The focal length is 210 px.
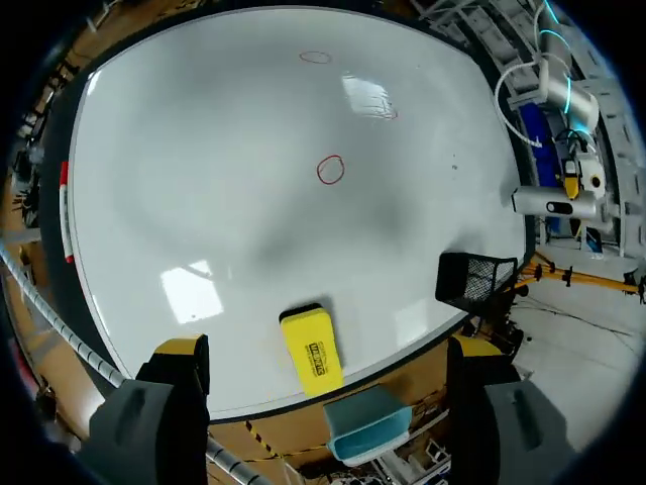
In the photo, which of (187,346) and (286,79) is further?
(286,79)

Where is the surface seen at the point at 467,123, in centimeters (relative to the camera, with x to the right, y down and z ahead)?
(26.2, -23.1, 28.5)

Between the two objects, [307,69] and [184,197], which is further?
[307,69]

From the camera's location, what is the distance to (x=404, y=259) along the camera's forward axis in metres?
0.254

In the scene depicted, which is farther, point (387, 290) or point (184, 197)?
point (387, 290)

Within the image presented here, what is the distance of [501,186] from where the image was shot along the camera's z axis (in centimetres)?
32.9

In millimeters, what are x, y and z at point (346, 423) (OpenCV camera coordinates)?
(108, 1033, 927)

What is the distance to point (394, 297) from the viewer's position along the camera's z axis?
255mm

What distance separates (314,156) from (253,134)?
0.068m

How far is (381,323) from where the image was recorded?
253mm

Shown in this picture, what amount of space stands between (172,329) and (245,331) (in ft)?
0.288

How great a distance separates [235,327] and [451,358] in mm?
200

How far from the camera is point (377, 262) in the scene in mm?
242

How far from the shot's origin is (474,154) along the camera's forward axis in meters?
0.293

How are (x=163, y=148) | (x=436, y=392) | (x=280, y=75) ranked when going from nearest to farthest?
1. (x=163, y=148)
2. (x=280, y=75)
3. (x=436, y=392)

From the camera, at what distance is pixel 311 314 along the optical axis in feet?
0.645

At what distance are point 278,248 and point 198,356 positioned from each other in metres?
0.144

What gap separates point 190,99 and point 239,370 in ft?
1.032

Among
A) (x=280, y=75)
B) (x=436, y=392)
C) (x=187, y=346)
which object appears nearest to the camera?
(x=187, y=346)

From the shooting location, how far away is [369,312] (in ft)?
0.806

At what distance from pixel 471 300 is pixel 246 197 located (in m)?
0.288

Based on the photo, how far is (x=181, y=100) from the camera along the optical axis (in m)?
0.152

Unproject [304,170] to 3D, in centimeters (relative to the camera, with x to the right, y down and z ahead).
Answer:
(-2.4, -7.9, 20.7)
